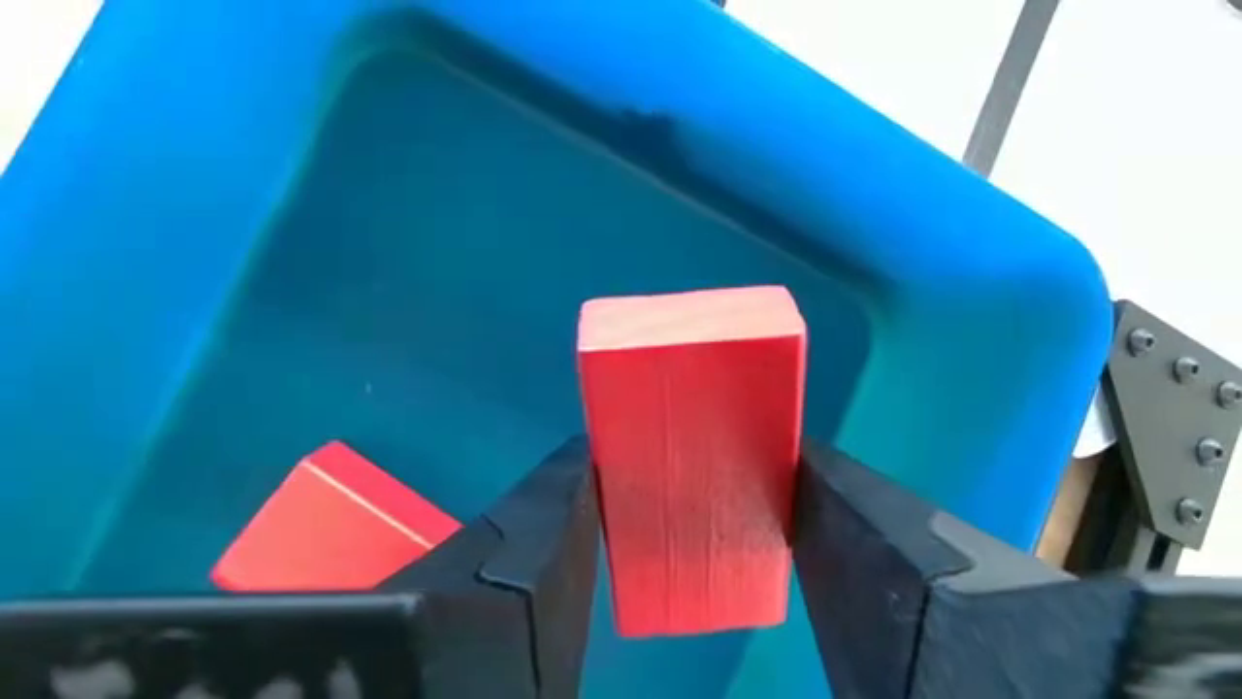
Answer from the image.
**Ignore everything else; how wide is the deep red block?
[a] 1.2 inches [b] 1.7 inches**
[a]

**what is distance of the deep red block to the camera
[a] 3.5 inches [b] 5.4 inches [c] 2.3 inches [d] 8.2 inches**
[a]

